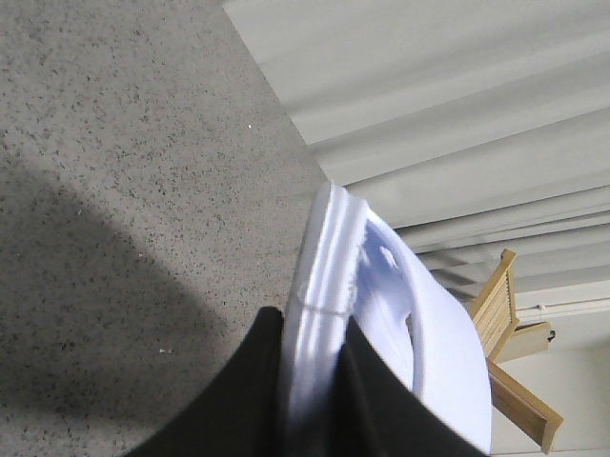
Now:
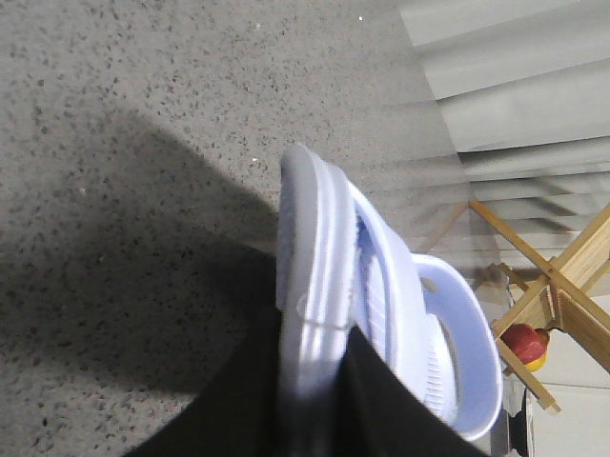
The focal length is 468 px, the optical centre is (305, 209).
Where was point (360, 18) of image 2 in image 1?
[249, 126]
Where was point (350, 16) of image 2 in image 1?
[239, 126]
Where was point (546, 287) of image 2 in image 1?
hidden
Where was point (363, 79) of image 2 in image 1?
[255, 177]
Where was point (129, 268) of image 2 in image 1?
[9, 362]
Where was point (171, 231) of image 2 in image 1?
[53, 326]
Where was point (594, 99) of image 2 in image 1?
[465, 182]
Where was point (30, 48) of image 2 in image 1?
out of view
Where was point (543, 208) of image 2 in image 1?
[447, 278]
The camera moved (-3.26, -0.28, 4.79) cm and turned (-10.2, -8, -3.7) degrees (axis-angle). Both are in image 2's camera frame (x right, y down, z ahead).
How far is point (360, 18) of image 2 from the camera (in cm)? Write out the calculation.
Match in image 1: (249, 126)
Lens distortion: small
With the camera's turn undone = (249, 126) rotated by (10.2, 8, 3.7) degrees = (322, 36)
Disparity in x = 322 − 360 = -38 px
Pixels from centre = 322 − 305 = 17 px
Depth = (focal length × move right − pixels from centre × move ahead) ÷ disparity = (468 × (-3.26) − 17 × 4.79) ÷ (-38) = (-1525.68 − 81.43) ÷ (-38) = -1607.11 ÷ (-38) = 42.3 cm
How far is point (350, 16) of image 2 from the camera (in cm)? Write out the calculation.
Match in image 1: (239, 126)
Lens distortion: small
With the camera's turn undone = (239, 126) rotated by (10.2, 8, 3.7) degrees = (312, 35)
Disparity in x = 312 − 350 = -38 px
Pixels from centre = 312 − 305 = 7 px
Depth = (focal length × move right − pixels from centre × move ahead) ÷ disparity = (468 × (-3.26) − 7 × 4.79) ÷ (-38) = (-1525.68 − 33.53) ÷ (-38) = -1559.21 ÷ (-38) = 41.0 cm
